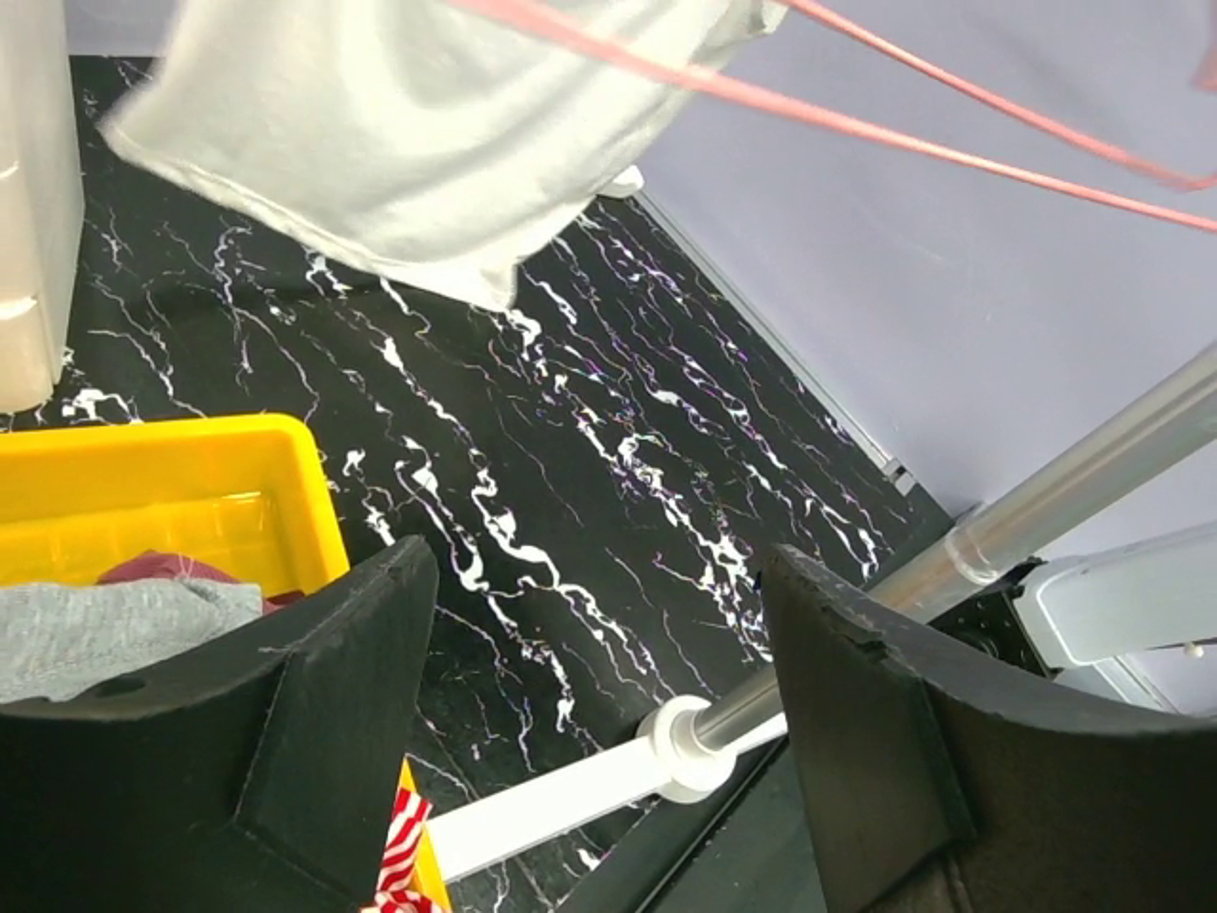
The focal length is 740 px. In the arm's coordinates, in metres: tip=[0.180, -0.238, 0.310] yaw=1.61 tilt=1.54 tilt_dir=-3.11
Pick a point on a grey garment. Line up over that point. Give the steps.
Grey garment: pixel (69, 638)
Spot straight below the gripper: (342, 845)
Error right in the image ≈ -0.101 m
Error up in the image ≈ -0.001 m
Image right, in the arm's axes = (cos(yaw), sin(yaw)) = (cos(1.61), sin(1.61)) = (-0.039, 0.999)
Image up, in the arm's axes = (-sin(yaw), cos(yaw)) = (-0.999, -0.039)
Move = error right × image right + error up × image up = -0.101 × (-0.039, 0.999) + (-0.001) × (-0.999, -0.039) = (0.005, -0.101) m
Target = tip + move = (0.180, -0.238) + (0.005, -0.101) = (0.185, -0.339) m
Distance to move = √(0.005² + (-0.101)²) = 0.101 m
Lined up before moving (within 0.02 m)? 0.101 ≥ 0.02, so no
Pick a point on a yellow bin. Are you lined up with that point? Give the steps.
Yellow bin: pixel (225, 493)
Spot straight below the gripper: (342, 845)
Error right in the image ≈ -0.107 m
Error up in the image ≈ 0.171 m
Image right, in the arm's axes = (cos(yaw), sin(yaw)) = (cos(1.61), sin(1.61)) = (-0.039, 0.999)
Image up, in the arm's axes = (-sin(yaw), cos(yaw)) = (-0.999, -0.039)
Move = error right × image right + error up × image up = -0.107 × (-0.039, 0.999) + 0.171 × (-0.999, -0.039) = (-0.167, -0.114) m
Target = tip + move = (0.180, -0.238) + (-0.167, -0.114) = (0.013, -0.352) m
Distance to move = √((-0.167)² + (-0.114)²) = 0.202 m
Lined up (within 0.02 m)? 0.202 ≥ 0.02, so no
